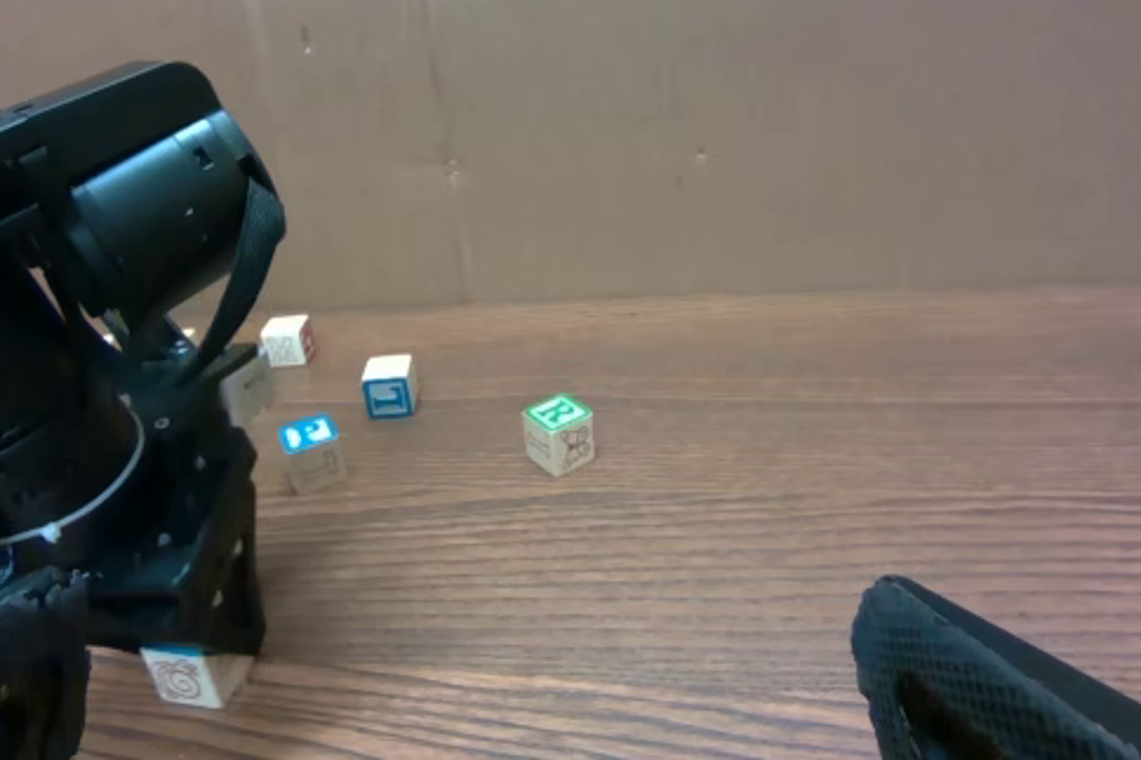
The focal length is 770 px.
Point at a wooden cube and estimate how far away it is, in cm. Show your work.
Position in the image: (198, 678)
Edges: (148, 671), (242, 682)
Apparent span = sqrt((242 - 148)^2 + (682 - 671)^2) = 95 px
Real span: about 3.8 cm
Distance from the camera = focal length * real span / apparent span = 770 * 3.8 / 95 = 30.8 cm
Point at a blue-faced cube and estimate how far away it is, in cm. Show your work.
Position in the image: (391, 387)
Edges: (390, 356), (390, 417)
Apparent span = 417 - 356 = 61 px
Real span: about 4.0 cm
Distance from the camera = focal length * real span / apparent span = 770 * 4.0 / 61 = 50.5 cm
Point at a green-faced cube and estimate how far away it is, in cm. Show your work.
Position in the image: (558, 420)
Edges: (555, 396), (562, 473)
Apparent span = sqrt((562 - 555)^2 + (473 - 396)^2) = 77 px
Real span: about 4.3 cm
Distance from the camera = focal length * real span / apparent span = 770 * 4.3 / 77 = 43.0 cm
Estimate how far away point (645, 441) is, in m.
0.443
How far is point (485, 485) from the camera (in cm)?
42.4
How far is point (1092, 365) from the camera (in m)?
0.455
